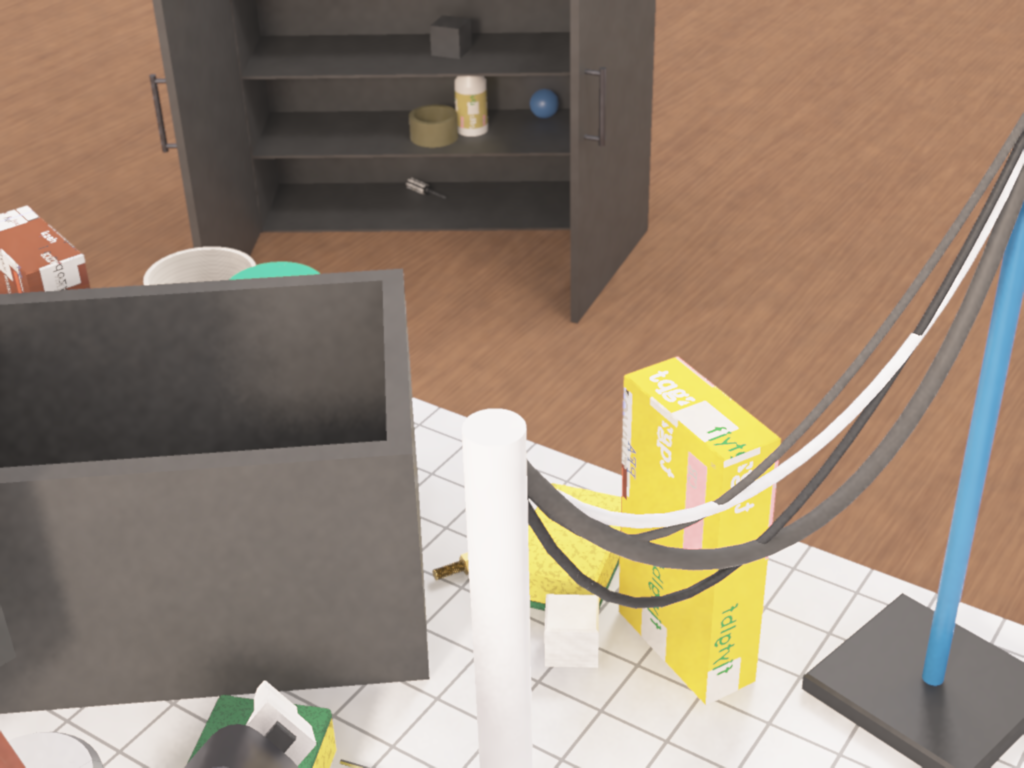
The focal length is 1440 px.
<question>How far back from the lens is the box located at column 683, row 471 in inches?</question>
<answer>30.9 inches.</answer>
<question>What's the depth of the spot at column 350, row 188 in this frame in inches?</question>
<answer>119.2 inches.</answer>
<question>distance camera the block located at column 571, row 631
Answer in inches.</question>
<answer>33.7 inches.</answer>
<question>Camera-to-spot at column 854, row 23 range in inches?</question>
<answer>148.1 inches.</answer>
<question>For the log: distance between the spot at column 616, row 611 and the bolt located at column 452, row 568 in inches?</question>
<answer>4.3 inches.</answer>
